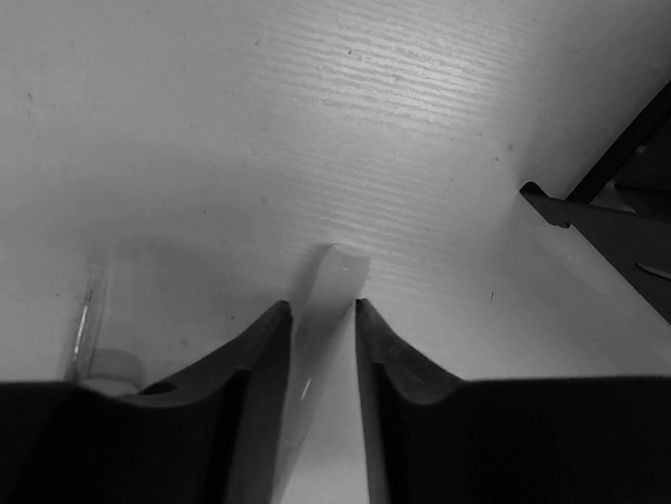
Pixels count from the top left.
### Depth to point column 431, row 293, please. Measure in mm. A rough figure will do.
165 millimetres, roughly.

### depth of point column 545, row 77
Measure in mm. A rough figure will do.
Depth: 150 millimetres.

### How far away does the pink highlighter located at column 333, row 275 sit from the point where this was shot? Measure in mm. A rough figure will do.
Roughly 158 millimetres.

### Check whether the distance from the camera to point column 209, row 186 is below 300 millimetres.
Yes.

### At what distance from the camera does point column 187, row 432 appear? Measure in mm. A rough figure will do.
It's 50 millimetres away.

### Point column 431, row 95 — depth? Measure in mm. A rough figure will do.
Depth: 146 millimetres.

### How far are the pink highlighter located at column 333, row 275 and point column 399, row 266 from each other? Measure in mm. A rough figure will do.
I'd say 26 millimetres.

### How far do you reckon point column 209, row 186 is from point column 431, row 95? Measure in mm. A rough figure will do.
Looks like 85 millimetres.

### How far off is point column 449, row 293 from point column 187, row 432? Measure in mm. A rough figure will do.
roughly 132 millimetres

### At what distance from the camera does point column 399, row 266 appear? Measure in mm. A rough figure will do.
It's about 161 millimetres away.

